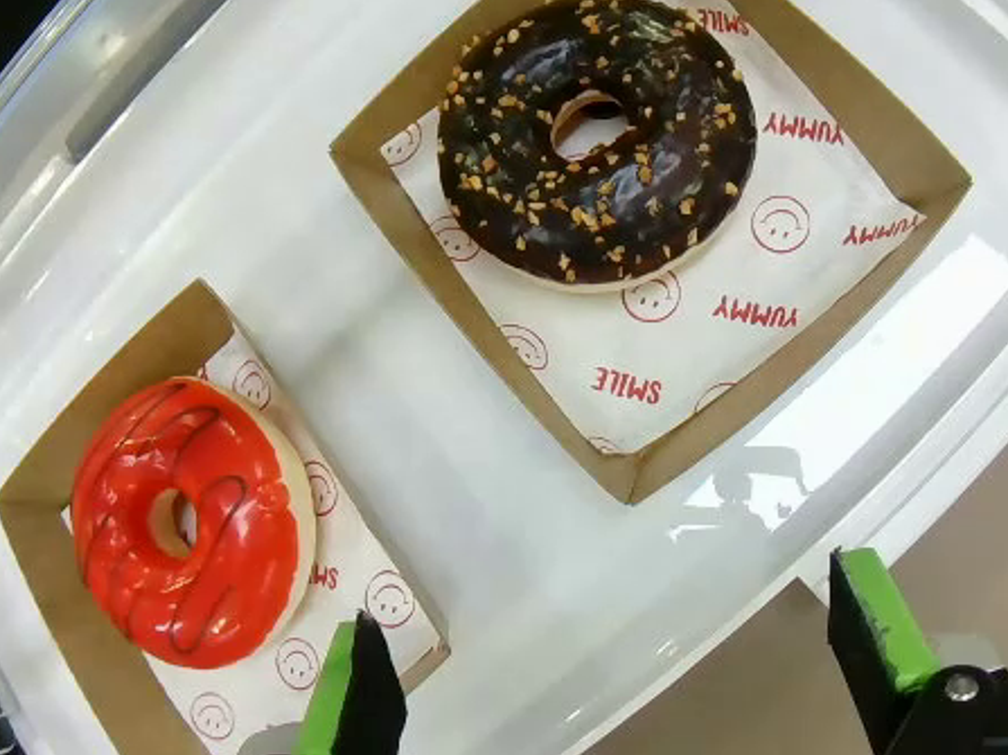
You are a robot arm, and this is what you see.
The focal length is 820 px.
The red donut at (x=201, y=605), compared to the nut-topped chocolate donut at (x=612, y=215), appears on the left side in the image.
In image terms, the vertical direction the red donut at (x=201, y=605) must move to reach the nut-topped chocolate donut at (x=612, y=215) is up.
